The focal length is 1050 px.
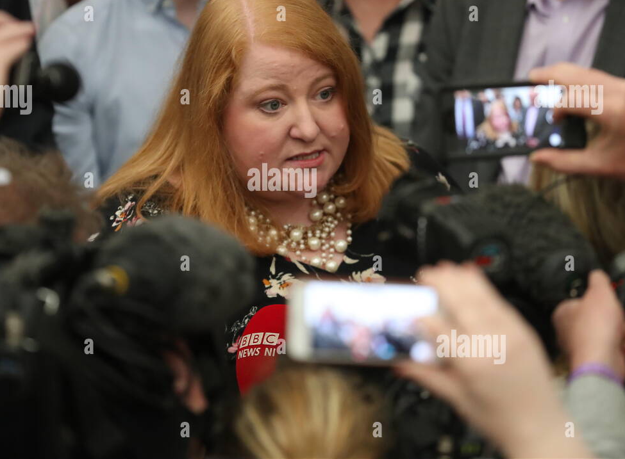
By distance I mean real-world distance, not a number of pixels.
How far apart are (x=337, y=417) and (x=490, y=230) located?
0.93 feet

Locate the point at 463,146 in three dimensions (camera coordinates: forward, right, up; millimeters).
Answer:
(1540, 222, 121)

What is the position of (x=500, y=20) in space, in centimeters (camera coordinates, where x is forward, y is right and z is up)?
(244, 44, 49)

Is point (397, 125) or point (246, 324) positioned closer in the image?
point (246, 324)

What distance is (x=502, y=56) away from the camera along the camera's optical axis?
2.40 meters

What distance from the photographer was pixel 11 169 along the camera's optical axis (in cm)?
159

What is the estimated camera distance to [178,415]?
1190 millimetres

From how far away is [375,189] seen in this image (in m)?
2.16

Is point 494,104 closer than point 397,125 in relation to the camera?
Yes

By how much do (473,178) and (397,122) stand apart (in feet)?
1.47

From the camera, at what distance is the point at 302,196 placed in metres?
2.13

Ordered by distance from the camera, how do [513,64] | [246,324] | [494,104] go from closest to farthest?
[494,104]
[246,324]
[513,64]

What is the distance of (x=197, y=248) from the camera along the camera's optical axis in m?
1.11

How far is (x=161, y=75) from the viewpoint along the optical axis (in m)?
2.51

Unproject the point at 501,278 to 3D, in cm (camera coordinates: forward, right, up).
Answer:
(123, 22, -6)

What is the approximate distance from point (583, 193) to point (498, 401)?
0.62m

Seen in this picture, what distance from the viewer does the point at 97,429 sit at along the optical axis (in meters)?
1.09

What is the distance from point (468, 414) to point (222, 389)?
306mm

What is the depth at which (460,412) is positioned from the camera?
1.15 meters

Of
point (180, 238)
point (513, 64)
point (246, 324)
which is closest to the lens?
point (180, 238)

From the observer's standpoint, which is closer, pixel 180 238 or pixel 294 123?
pixel 180 238

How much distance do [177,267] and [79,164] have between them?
1445 millimetres

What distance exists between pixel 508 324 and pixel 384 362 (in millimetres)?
163
